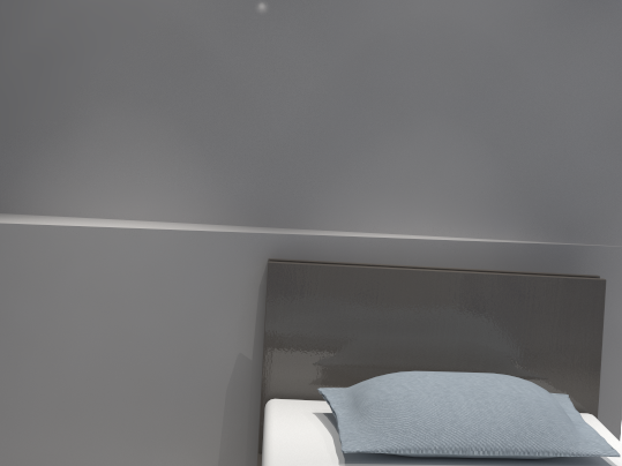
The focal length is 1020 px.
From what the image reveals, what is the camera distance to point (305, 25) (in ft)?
10.5

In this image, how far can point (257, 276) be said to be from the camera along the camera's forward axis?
3167 millimetres

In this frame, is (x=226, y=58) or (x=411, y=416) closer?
(x=411, y=416)

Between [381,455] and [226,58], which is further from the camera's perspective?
[226,58]

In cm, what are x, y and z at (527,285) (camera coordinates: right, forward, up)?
(66, 312, -16)

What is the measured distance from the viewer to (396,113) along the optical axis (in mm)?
3257

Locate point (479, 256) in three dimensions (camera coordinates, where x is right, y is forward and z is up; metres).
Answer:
(0.54, 3.26, -0.07)

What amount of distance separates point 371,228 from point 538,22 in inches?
33.4

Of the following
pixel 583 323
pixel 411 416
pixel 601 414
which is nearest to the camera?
pixel 411 416

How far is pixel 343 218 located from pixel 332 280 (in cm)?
28

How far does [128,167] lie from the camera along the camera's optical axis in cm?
325

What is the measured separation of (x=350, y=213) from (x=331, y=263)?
0.22m

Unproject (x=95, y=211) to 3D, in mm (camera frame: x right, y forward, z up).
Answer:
(-689, 3265, 69)

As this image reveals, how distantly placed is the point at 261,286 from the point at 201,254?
212mm

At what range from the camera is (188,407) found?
10.5 feet

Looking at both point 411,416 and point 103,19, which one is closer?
point 411,416

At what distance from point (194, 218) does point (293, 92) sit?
1.68 feet

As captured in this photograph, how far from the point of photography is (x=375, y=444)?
2.57 m

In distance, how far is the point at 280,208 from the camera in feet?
10.8

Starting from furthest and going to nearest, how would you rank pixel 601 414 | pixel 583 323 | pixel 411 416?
1. pixel 601 414
2. pixel 583 323
3. pixel 411 416

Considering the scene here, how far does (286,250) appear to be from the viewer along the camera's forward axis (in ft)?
10.4

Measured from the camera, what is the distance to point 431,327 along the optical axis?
3116 mm

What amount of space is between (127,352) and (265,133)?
81cm
